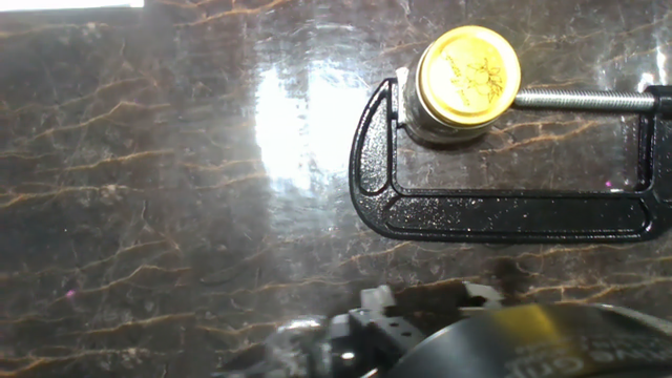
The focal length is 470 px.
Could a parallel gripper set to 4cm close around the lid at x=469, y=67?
nope
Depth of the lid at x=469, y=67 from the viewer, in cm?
Roughly 33.8cm from the viewpoint.
